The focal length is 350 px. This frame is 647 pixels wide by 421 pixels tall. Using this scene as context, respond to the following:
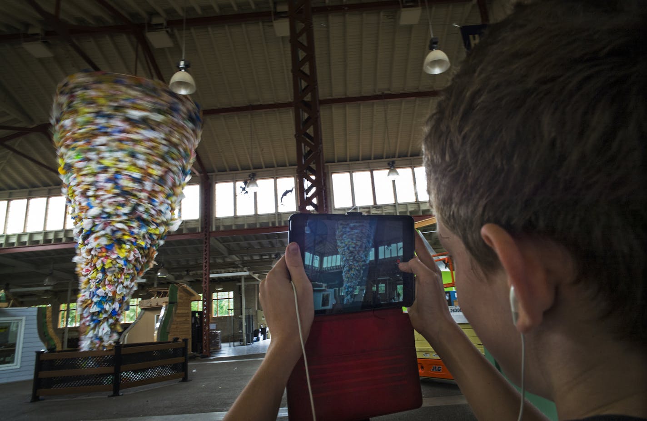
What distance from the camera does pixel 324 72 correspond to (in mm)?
10891

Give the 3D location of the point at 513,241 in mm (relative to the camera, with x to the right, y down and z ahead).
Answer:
(202, 33, 376)

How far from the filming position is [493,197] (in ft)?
1.27

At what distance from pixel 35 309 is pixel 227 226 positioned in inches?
271

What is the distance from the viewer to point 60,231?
14578 millimetres

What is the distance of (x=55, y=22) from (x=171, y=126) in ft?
26.6

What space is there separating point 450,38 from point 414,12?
2.05 metres

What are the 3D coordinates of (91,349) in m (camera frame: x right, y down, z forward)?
(-2.71, 1.62, 4.14)

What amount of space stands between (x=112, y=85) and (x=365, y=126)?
1222 cm

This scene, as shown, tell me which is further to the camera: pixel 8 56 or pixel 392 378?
pixel 8 56

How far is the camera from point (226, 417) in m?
0.61

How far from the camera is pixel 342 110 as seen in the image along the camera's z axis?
41.0 ft

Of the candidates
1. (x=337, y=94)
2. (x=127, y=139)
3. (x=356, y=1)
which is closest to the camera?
(x=127, y=139)

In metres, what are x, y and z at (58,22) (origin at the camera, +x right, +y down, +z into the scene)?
(-5.52, -3.92, 7.38)

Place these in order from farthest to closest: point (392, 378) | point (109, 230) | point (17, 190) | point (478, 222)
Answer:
1. point (17, 190)
2. point (109, 230)
3. point (392, 378)
4. point (478, 222)

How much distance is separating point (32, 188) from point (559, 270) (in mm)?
19356

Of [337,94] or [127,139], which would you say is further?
[337,94]

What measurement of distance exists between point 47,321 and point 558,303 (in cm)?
991

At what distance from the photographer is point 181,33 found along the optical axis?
372 inches

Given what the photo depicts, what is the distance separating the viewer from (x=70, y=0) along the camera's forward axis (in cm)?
841

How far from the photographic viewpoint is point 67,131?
180 cm

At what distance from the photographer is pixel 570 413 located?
1.34 feet

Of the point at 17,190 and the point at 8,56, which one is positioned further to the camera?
the point at 17,190
